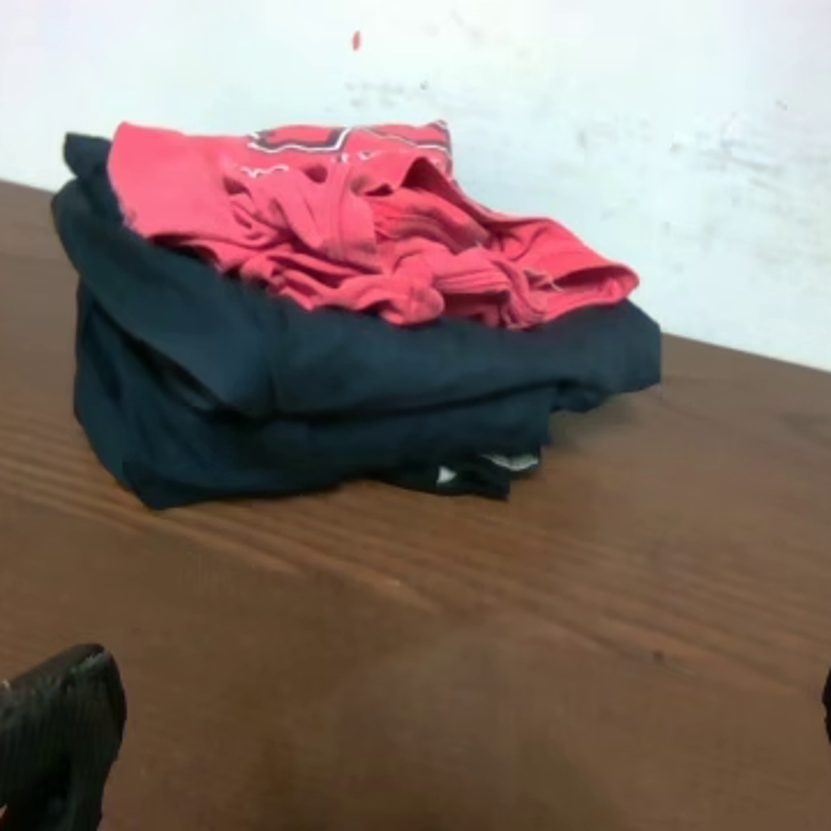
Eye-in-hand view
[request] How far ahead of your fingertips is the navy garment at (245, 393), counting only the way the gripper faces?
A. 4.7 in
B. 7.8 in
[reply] B. 7.8 in
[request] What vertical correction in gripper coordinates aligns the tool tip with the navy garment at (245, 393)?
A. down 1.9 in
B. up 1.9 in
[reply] A. down 1.9 in
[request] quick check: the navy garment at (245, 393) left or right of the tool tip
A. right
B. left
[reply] B. left
